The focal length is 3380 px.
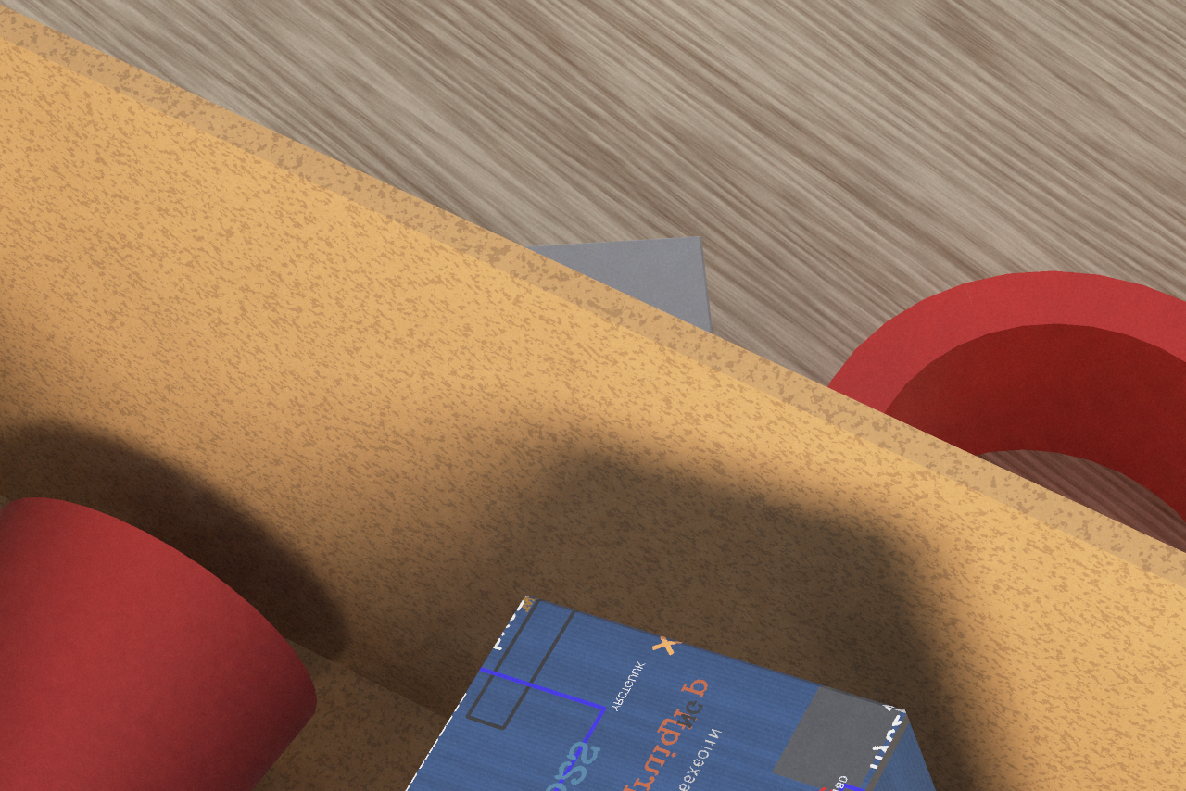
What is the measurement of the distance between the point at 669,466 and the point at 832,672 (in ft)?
0.169

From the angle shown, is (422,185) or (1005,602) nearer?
(1005,602)

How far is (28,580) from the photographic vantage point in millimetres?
582

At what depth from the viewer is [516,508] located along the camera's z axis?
1.813 ft

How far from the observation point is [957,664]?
0.519m

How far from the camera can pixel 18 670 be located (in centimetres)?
57.2

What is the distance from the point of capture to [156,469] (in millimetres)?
613

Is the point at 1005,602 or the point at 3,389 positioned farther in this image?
the point at 3,389

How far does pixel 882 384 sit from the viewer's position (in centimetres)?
62.6

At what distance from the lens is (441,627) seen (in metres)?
0.606

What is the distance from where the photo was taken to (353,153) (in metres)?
0.708

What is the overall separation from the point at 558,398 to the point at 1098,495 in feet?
0.618

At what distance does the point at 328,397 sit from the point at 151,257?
37mm

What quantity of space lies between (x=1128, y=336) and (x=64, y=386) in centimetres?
19.7

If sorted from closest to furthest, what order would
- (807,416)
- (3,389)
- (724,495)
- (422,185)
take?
(807,416) → (724,495) → (3,389) → (422,185)

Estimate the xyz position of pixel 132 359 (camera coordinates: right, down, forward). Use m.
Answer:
(-0.079, -0.006, 0.581)

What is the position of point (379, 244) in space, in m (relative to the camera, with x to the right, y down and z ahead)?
(-0.032, -0.023, 0.504)

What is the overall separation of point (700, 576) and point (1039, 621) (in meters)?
0.065

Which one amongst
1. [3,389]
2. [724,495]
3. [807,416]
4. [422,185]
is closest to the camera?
[807,416]

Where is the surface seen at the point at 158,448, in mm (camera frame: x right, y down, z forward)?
(-78, 10, 605)

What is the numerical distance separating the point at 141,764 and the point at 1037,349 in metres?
0.189

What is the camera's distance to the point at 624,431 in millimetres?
513
